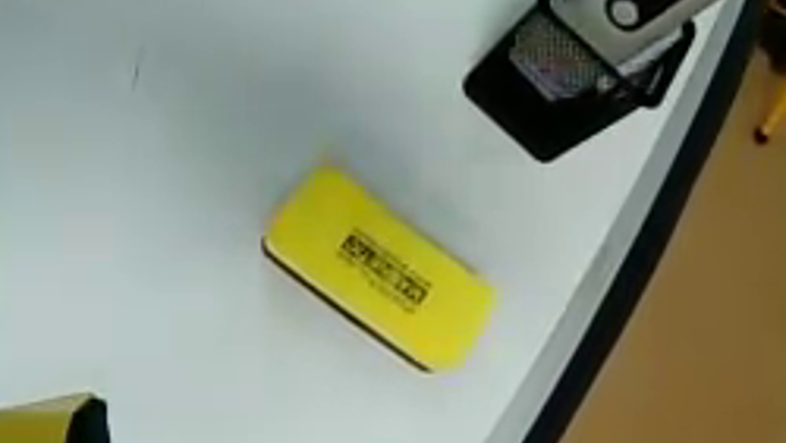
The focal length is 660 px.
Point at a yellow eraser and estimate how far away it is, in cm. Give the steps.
Position in the image: (334, 237)
Endpoints: (289, 202), (472, 341)
Apparent span = √((472 − 289)² + (341 − 202)²) = 230 px
Actual span ≈ 10.7 cm
Depth = focal length × actual span / apparent span = 660 × 10.7 / 230 = 30.7 cm
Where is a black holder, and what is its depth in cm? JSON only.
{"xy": [551, 124], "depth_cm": 37.3}
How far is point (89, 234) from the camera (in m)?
0.27
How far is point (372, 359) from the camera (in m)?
0.30
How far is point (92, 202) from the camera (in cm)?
27.2
